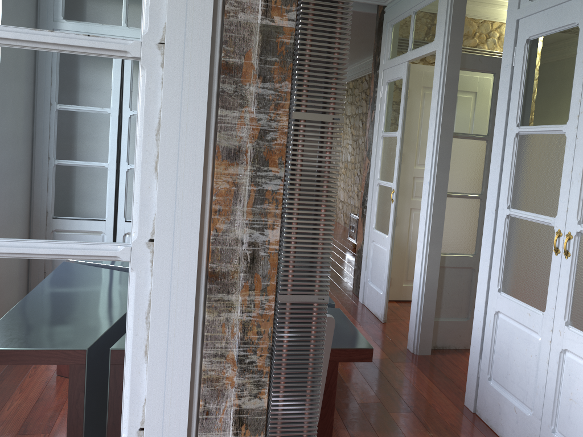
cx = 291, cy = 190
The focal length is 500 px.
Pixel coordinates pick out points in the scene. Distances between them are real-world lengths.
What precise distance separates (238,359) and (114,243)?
1.23 feet

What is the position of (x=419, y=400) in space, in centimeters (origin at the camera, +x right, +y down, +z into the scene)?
(75, 123, 296)

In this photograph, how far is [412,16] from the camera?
403 centimetres

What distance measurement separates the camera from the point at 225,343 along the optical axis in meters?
1.12

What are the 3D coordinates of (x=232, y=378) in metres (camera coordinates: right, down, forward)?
(-0.13, 0.42, 1.13)

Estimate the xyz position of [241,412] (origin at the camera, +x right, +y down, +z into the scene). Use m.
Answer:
(-0.11, 0.50, 1.14)

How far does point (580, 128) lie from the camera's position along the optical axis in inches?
86.4

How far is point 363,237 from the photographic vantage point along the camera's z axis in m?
4.91

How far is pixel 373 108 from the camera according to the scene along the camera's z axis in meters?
4.85

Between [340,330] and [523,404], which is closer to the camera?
[340,330]

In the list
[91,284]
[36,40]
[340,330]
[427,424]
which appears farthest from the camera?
[427,424]

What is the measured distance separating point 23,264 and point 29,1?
54 cm

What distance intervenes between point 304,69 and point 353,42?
6592 mm

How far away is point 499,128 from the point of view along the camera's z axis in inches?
109

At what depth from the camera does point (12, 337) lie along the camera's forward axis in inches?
42.0

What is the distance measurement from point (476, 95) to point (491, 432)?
2211 mm

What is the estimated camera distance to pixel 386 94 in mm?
4517

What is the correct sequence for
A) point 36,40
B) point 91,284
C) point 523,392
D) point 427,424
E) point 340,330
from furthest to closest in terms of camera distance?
point 427,424 → point 523,392 → point 340,330 → point 91,284 → point 36,40

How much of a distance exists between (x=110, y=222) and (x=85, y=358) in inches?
12.0

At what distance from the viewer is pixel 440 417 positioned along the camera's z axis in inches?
109

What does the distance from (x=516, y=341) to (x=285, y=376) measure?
1867 mm

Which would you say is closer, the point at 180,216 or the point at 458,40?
the point at 180,216

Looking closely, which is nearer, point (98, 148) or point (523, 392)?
point (98, 148)
